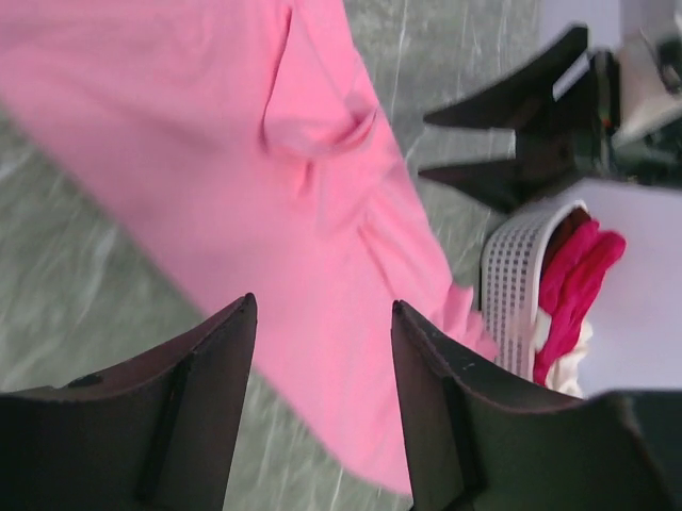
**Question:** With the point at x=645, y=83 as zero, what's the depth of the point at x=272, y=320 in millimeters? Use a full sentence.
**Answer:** Depth-wise, the point at x=272, y=320 exceeds the point at x=645, y=83 by 93 millimeters.

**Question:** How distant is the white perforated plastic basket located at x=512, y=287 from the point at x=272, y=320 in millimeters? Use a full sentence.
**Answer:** The distance from the point at x=272, y=320 to the white perforated plastic basket located at x=512, y=287 is 356 millimeters.

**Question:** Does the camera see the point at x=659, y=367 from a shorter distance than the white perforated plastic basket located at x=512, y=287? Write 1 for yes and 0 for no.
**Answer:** 0

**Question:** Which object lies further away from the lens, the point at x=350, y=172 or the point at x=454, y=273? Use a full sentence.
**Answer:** Ranking the point at x=350, y=172 and the point at x=454, y=273 by depth, the farther comes out as the point at x=454, y=273.

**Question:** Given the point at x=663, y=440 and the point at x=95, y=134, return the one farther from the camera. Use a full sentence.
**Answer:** Comparing the point at x=95, y=134 and the point at x=663, y=440, the more distant object is the point at x=95, y=134.

